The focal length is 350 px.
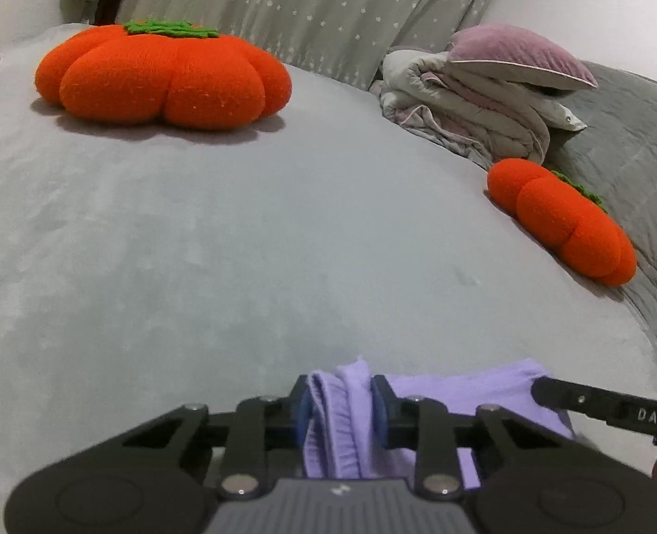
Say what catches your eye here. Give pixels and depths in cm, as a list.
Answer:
- lilac garment (459, 387): 17.7 cm
- wide grey bed (251, 253): 22.7 cm
- mauve velvet pillow (519, 54): 65.4 cm
- star-dotted grey curtain (307, 18): 174.6 cm
- large orange pumpkin cushion (164, 87): 29.2 cm

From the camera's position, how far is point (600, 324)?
40.7 centimetres

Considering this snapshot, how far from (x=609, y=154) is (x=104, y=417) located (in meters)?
1.19

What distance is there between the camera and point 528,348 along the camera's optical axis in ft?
0.89

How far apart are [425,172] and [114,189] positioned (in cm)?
49.0

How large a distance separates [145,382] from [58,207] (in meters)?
0.15

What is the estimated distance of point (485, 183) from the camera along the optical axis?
2.422 ft

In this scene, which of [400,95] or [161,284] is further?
[400,95]

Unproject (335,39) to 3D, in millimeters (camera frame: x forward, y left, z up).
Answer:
(1864, -28, 1471)

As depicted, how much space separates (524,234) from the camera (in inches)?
21.55

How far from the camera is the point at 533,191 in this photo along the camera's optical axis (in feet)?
1.70

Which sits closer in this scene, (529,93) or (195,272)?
(195,272)

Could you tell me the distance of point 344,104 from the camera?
82.7 cm

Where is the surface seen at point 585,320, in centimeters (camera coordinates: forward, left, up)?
(38.7, -36.5, -6.7)

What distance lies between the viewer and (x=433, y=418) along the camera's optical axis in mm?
85

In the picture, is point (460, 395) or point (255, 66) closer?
point (460, 395)

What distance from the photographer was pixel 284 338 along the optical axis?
0.602 feet

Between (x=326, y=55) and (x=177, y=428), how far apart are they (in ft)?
7.68
